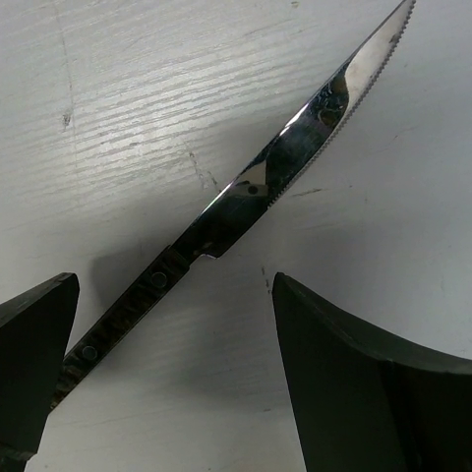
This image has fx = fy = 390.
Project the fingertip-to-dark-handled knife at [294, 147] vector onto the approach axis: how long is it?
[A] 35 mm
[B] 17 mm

A

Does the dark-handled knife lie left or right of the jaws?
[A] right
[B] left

A

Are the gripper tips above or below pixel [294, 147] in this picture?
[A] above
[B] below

B

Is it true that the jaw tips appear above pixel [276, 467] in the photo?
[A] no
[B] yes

B

